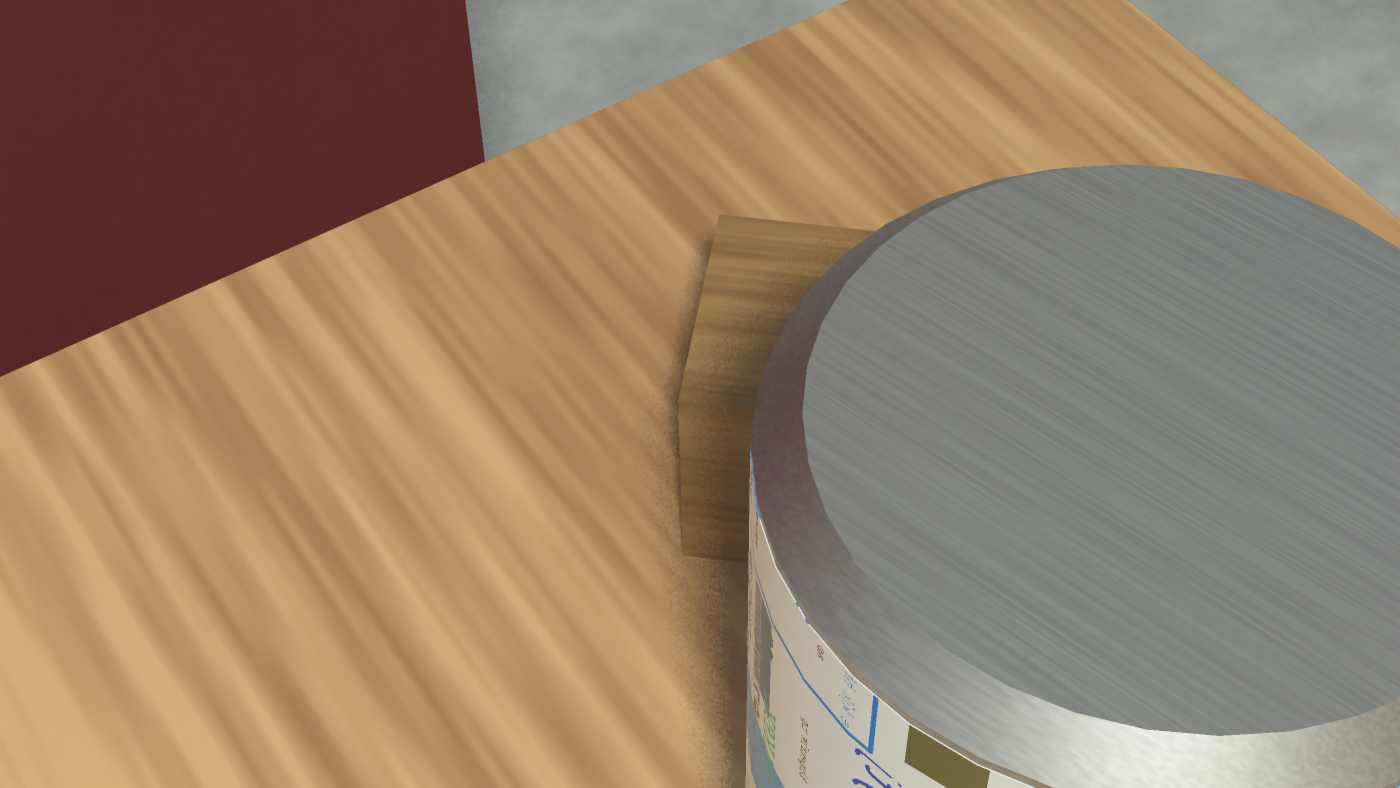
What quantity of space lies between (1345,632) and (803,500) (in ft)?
0.135

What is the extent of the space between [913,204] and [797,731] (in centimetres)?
19.3

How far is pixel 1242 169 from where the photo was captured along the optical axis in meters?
0.357

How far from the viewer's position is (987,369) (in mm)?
168

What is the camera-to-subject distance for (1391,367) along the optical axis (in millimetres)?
168

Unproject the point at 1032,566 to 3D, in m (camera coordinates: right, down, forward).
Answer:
(0.025, 0.013, 0.155)

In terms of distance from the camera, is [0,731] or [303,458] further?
[303,458]

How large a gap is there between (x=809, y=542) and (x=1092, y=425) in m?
0.025

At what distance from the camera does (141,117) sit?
26.98 inches

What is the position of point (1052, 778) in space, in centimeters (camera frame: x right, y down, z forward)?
(2.5, 2.7, 14.8)

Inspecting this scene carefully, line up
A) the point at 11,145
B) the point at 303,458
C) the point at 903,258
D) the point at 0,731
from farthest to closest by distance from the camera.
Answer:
1. the point at 11,145
2. the point at 303,458
3. the point at 0,731
4. the point at 903,258

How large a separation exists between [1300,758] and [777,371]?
0.170 feet

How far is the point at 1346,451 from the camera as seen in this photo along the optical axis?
0.162 meters

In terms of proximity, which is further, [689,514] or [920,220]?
[689,514]

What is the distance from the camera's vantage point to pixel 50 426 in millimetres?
323

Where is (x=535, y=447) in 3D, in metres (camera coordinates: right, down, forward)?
(-0.025, 0.008, 0.319)

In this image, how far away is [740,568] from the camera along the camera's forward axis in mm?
304

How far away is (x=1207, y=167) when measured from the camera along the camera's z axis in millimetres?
358

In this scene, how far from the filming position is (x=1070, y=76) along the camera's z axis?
1.225 feet

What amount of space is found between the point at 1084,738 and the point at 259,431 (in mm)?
200

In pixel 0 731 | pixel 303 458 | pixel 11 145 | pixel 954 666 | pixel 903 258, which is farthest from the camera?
pixel 11 145

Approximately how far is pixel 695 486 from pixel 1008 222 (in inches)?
4.74

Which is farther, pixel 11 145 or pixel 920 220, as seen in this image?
pixel 11 145
